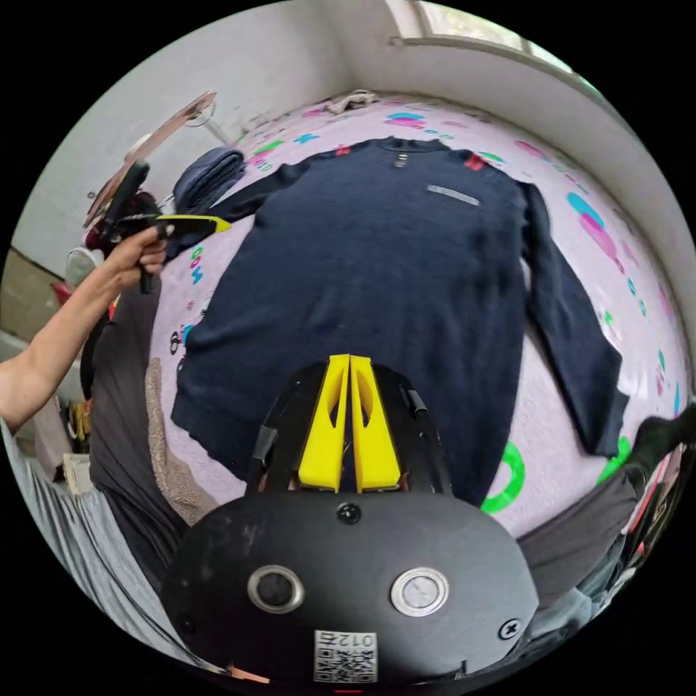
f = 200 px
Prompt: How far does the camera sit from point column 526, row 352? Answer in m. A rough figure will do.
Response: 0.29 meters

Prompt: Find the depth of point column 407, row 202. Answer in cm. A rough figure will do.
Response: 41 centimeters

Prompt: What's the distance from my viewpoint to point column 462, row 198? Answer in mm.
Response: 382 millimeters

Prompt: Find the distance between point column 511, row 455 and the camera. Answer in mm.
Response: 260 millimeters

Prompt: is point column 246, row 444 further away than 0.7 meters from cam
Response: no

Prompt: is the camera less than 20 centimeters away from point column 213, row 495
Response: no

